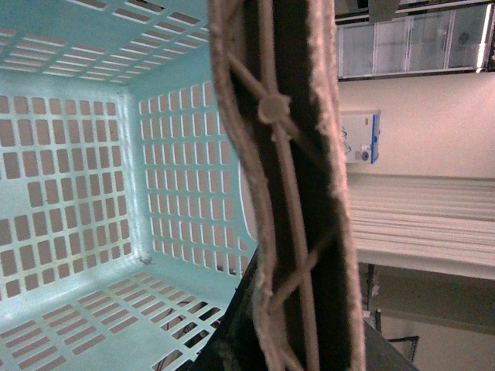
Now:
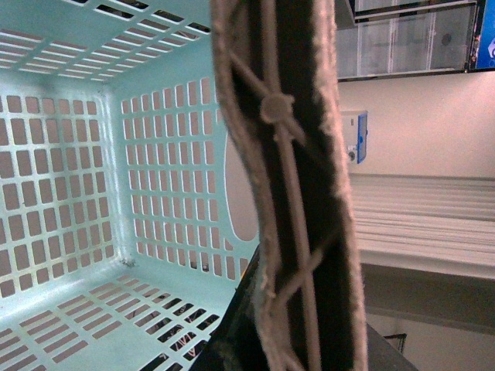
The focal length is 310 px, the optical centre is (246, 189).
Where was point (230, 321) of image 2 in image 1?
on the gripper
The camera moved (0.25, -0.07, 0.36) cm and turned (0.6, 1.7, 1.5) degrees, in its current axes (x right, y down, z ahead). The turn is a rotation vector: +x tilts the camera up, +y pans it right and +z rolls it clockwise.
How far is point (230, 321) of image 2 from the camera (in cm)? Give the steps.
Match in image 1: it moves with the camera, so can't triangulate
Estimated depth ~ 7.8 cm
